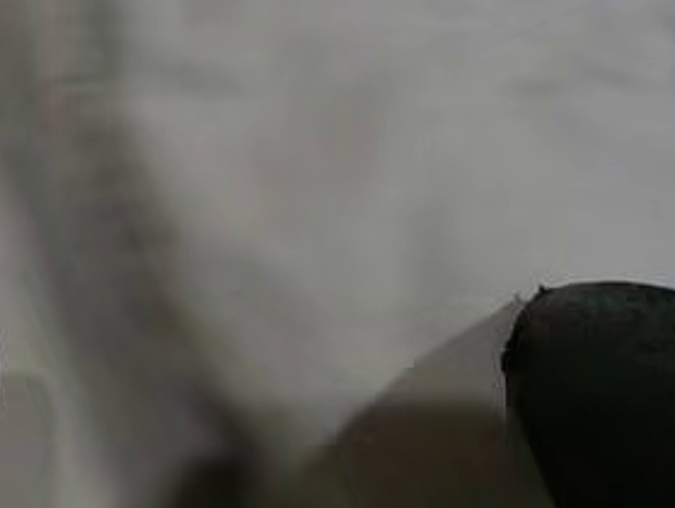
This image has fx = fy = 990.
the surface at column 581, row 107 depth value (centimeters): 14.1
the surface at column 671, row 390 depth from viewpoint (centimeters): 8.0
farthest of the surface at column 596, row 400 and the surface at column 419, row 139: surface at column 419, row 139
farther item, the surface at column 460, row 276 vs the surface at column 632, row 410: surface at column 460, row 276
line length the surface at column 603, row 482 to the surface at column 671, row 390 (centimeters): 1.1
the surface at column 603, row 482 distance from viewpoint (centimeters): 8.7
real distance the surface at column 596, row 400 to the surface at column 581, row 107 (centimeters): 6.3
